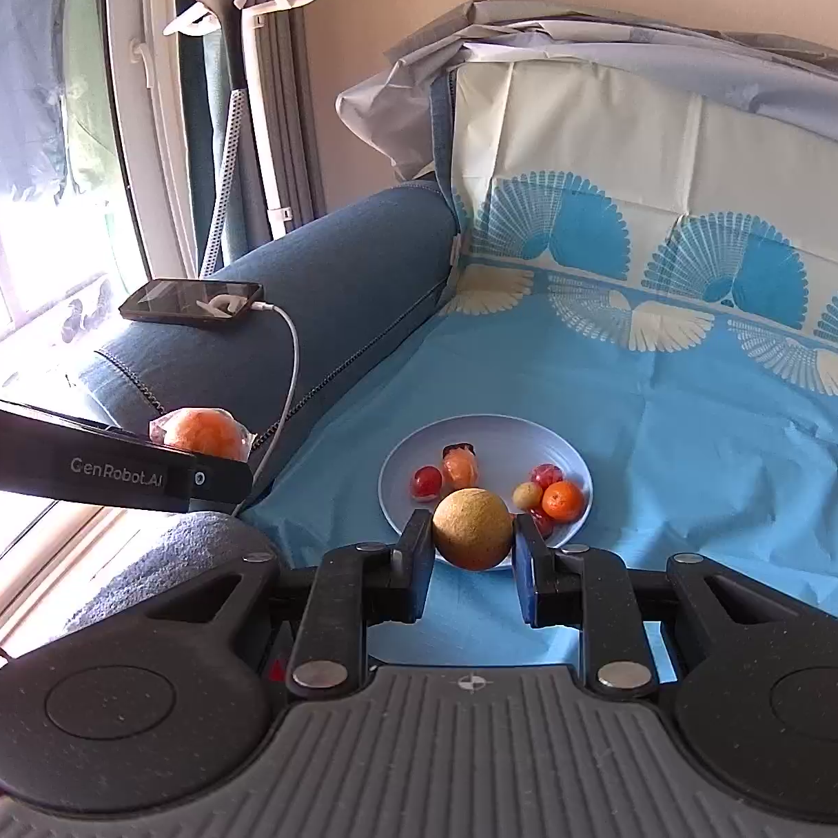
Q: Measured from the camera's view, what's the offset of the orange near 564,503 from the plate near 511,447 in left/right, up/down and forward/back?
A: 4.1 cm to the right / 4.2 cm down / 9.2 cm back
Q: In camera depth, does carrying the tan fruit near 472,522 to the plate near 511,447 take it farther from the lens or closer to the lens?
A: Farther
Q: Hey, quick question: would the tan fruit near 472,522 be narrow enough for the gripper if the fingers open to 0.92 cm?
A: No
